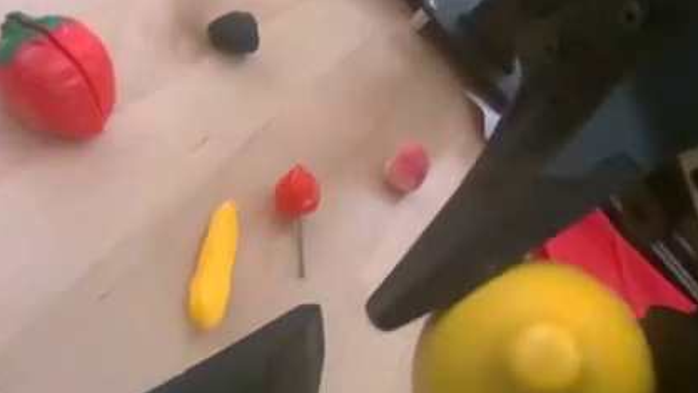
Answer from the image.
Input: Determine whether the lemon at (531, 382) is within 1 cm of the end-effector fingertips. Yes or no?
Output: No.
